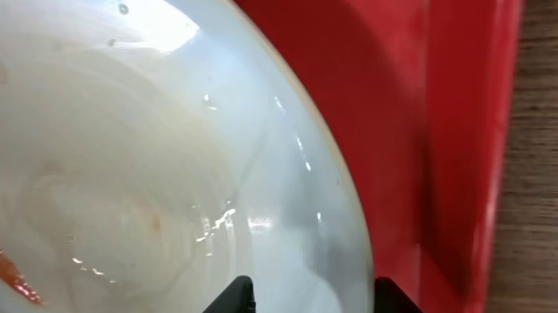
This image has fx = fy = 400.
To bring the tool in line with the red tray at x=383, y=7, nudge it right.
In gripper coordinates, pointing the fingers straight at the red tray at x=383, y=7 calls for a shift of 2 cm to the right and 6 cm up.
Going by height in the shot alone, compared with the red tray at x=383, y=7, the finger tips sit lower.
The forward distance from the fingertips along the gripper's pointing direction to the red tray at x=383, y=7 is 2 cm.
